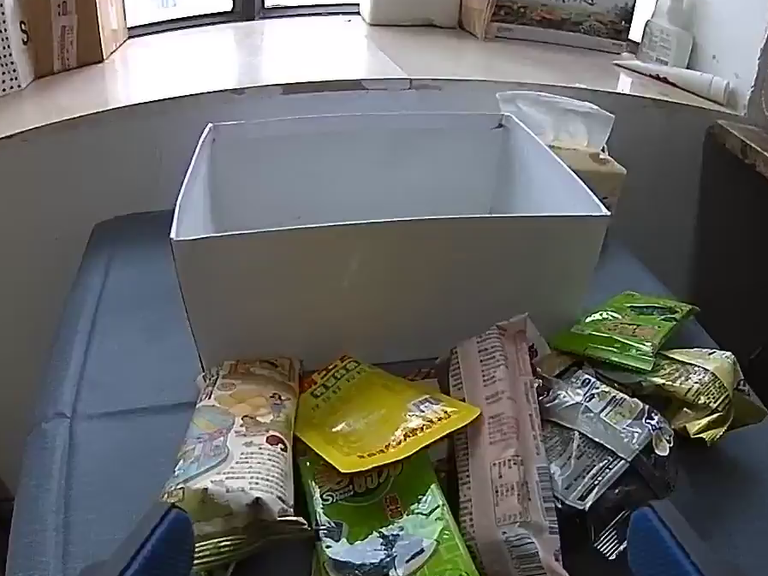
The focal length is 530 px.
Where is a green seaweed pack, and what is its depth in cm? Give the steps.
Location: (398, 573)
Opposite edges: (316, 560), (460, 535)
Apparent span = √((460 - 316)² + (560 - 535)²) = 146 px
Actual span ≈ 7.1 cm
Distance = focal length · actual span / apparent span = 530 · 7.1 / 146 = 25.8 cm
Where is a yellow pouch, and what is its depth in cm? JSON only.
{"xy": [360, 415], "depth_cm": 30.2}
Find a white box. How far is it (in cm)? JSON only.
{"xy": [389, 237], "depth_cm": 31.1}
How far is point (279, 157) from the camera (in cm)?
45.4
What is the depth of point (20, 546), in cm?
24.6
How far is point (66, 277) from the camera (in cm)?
54.9
